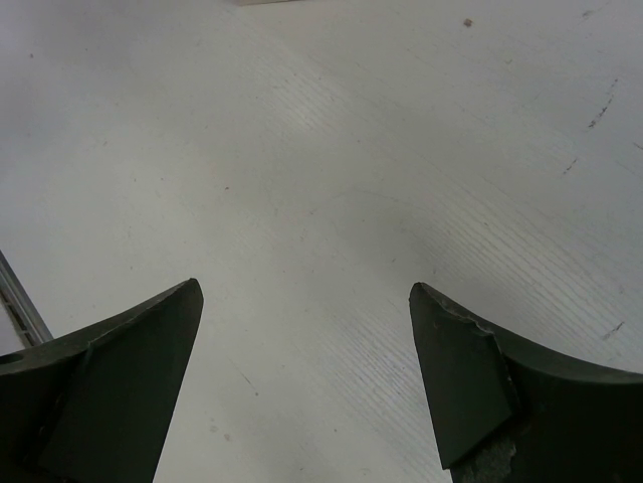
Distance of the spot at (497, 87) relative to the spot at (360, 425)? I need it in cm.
26.1 cm
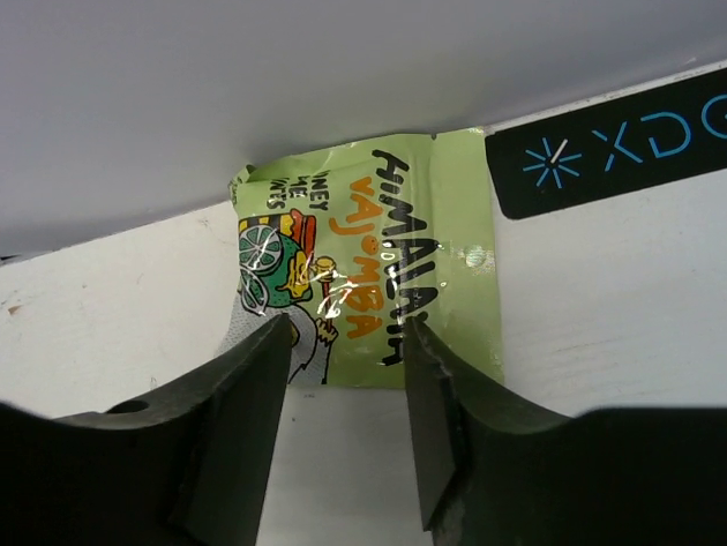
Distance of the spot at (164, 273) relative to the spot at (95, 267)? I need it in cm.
3.4 cm
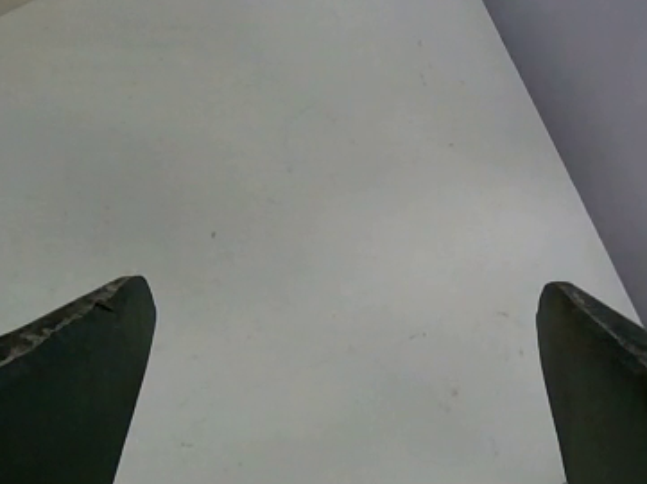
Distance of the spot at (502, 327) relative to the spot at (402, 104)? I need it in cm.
21.1 cm
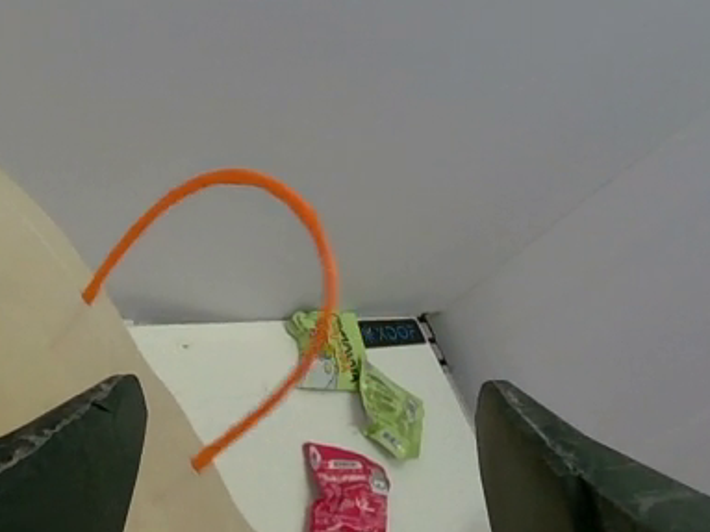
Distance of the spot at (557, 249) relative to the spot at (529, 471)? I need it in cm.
71.6 cm
